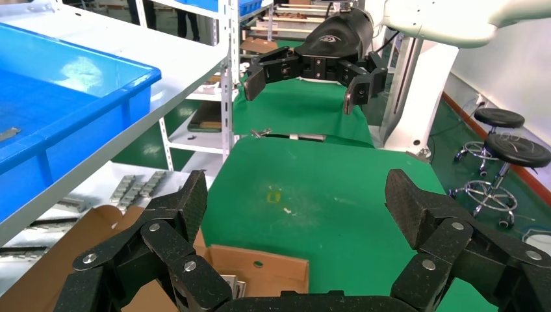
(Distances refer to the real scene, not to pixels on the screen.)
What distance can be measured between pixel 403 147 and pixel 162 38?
1.842 metres

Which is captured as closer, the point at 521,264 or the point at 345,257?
the point at 521,264

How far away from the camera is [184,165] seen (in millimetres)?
2080

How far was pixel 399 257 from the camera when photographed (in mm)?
577

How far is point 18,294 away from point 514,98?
3.446 meters

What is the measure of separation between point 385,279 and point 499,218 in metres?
2.005

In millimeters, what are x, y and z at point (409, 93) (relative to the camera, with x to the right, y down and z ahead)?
(872, -434, 1841)

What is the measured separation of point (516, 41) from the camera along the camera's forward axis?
2.666 meters

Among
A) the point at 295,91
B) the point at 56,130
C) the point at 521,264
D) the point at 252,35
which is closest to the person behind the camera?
the point at 521,264

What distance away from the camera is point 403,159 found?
34.43 inches

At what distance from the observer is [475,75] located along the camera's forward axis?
3.179 meters

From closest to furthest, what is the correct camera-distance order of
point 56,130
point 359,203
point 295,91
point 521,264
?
point 521,264, point 56,130, point 359,203, point 295,91

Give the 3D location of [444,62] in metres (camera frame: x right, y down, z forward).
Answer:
(0.987, -0.570, 1.649)

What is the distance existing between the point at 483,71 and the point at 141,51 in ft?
11.838

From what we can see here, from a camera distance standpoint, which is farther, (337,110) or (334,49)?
(337,110)

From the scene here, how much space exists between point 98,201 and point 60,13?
51.4cm

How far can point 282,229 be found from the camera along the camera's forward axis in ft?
2.058

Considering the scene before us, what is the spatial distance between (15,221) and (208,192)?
1.571ft

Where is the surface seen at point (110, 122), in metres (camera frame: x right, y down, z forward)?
(-0.203, -0.045, 0.344)

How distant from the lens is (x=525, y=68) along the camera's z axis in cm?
250.4

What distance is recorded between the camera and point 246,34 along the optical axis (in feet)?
7.688

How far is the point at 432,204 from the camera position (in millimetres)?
124

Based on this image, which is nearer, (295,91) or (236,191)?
(236,191)
